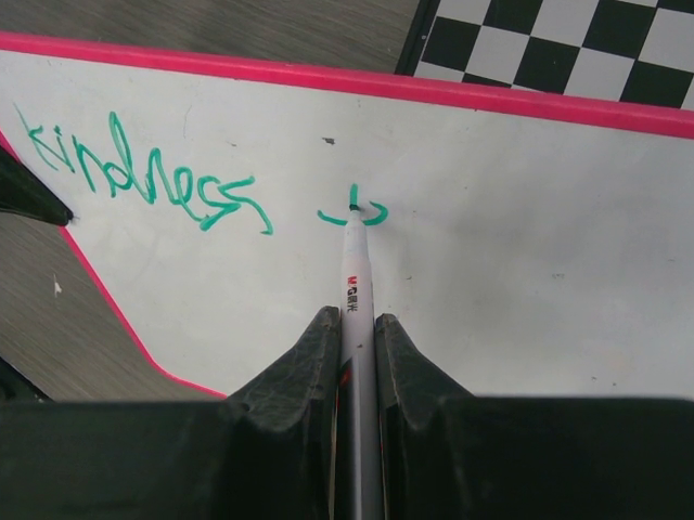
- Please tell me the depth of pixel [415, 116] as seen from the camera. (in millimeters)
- 146 millimeters
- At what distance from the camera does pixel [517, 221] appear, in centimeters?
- 15.9 centimeters
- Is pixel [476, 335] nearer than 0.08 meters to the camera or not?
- no
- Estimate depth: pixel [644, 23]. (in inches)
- 12.1 inches
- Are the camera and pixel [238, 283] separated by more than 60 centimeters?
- no
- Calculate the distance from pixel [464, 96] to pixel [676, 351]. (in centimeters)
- 12.7 centimeters
